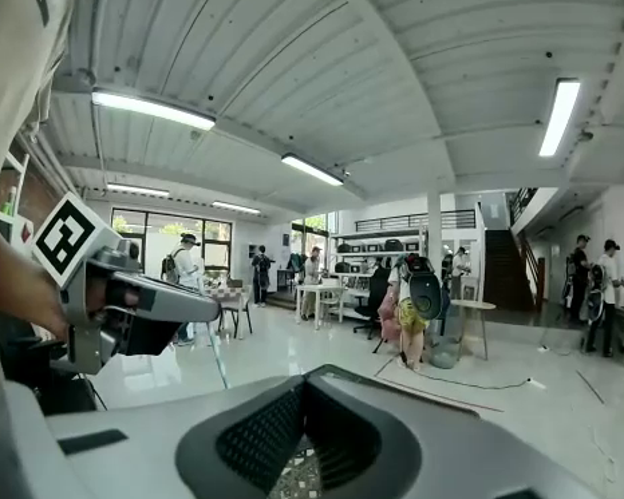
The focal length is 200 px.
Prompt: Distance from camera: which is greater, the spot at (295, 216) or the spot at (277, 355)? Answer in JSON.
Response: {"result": "spot at (295, 216)"}

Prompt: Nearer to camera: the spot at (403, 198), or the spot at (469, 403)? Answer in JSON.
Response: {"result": "spot at (469, 403)"}

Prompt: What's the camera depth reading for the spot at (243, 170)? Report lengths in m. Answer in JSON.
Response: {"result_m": 3.48}

